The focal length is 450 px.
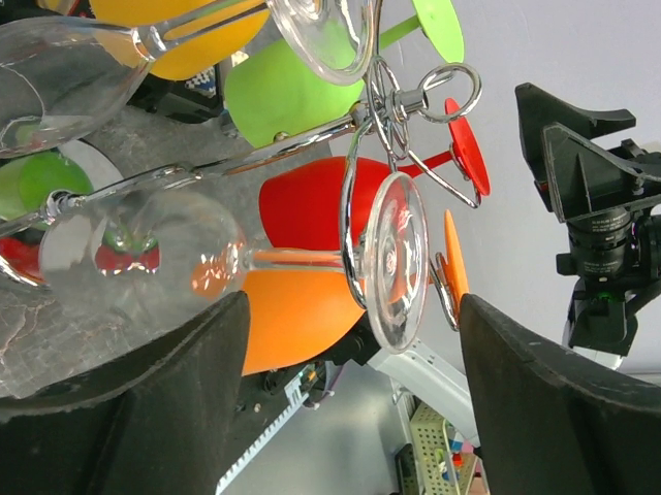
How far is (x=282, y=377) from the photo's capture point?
0.614 metres

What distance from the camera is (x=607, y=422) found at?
0.192 feet

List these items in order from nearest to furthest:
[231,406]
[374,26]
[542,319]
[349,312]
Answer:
[231,406]
[374,26]
[349,312]
[542,319]

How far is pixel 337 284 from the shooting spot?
28.3 centimetres

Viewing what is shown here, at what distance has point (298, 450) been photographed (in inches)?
25.07

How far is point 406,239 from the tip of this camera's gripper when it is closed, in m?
0.048

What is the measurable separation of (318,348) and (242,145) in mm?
418

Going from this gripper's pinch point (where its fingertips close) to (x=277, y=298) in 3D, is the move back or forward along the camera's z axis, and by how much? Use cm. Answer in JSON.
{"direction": "forward", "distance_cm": 12.3}

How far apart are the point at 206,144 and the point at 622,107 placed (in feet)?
2.028

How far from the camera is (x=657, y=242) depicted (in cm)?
38.5

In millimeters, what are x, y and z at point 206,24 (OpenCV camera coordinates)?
(-46, -83, 168)

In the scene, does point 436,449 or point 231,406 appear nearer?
point 231,406

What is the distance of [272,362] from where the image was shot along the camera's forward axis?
0.285m

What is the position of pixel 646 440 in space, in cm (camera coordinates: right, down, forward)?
(3.8, 2.3, 5.1)

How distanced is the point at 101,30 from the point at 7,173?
239mm

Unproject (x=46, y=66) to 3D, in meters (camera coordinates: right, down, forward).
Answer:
(-0.119, -0.077, 0.196)

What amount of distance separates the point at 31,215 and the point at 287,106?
8.66 inches

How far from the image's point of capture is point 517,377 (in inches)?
3.58

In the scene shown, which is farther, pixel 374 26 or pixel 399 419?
pixel 399 419

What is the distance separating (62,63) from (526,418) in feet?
0.713

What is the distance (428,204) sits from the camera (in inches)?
33.21

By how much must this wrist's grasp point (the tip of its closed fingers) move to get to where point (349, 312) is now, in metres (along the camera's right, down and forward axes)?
(0.004, 0.024, 0.144)

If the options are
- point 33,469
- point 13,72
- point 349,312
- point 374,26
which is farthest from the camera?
point 349,312

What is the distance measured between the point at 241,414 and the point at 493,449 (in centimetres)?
48.3

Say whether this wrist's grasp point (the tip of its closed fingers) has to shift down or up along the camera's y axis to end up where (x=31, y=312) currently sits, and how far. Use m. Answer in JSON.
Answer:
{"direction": "down", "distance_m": 0.034}

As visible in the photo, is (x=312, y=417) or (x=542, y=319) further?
(x=542, y=319)

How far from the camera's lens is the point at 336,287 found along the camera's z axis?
0.283m
